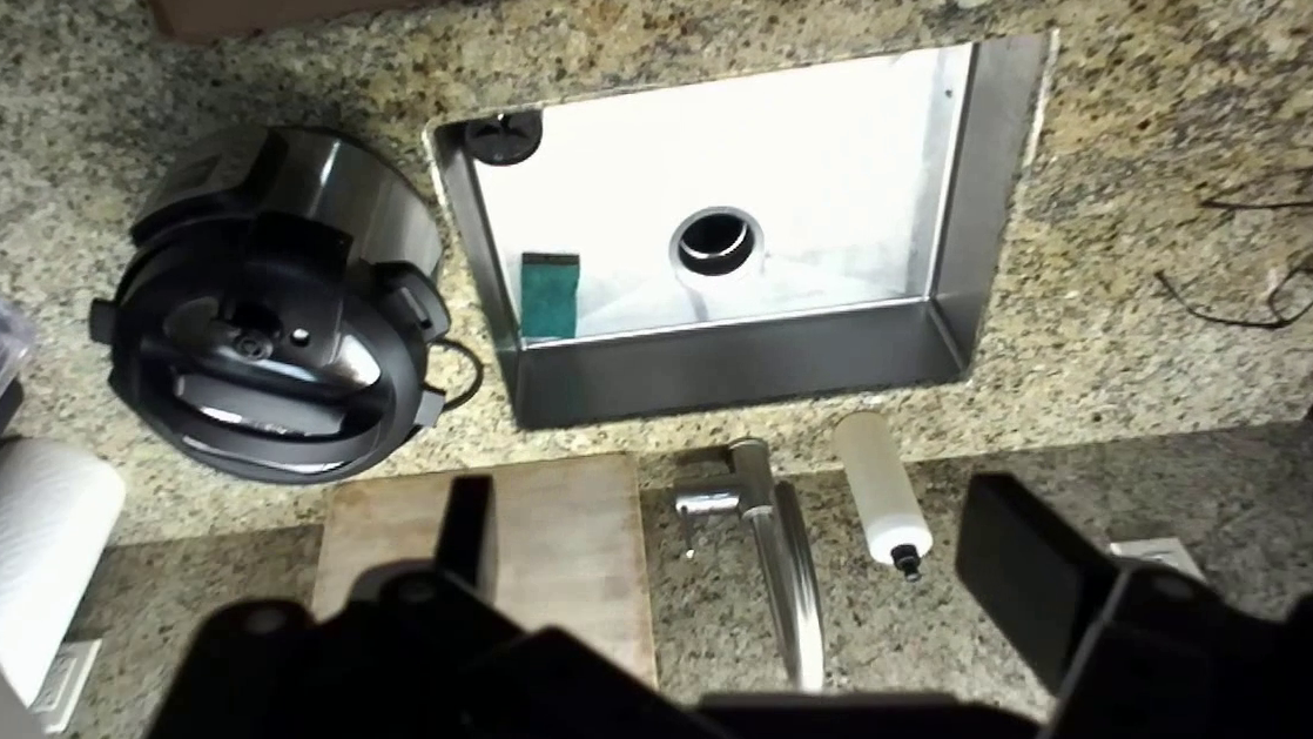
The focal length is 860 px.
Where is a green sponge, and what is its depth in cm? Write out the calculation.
Position in the image: (551, 294)
Edge pixels: (520, 297), (577, 299)
Size in the image = √((577 − 520)² + (299 − 297)²) = 57 px
Physical size ≈ 6.4 cm
Depth = focal length × physical size / size in the image = 860 × 6.4 / 57 = 96.6 cm
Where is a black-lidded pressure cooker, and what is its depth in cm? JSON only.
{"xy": [273, 317], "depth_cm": 57.7}
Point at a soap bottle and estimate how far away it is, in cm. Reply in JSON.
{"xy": [879, 489], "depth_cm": 94.4}
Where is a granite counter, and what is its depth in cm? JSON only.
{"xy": [1095, 317], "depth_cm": 89.4}
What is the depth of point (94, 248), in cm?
81.3
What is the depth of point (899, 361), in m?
0.953
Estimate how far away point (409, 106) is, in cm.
71.5
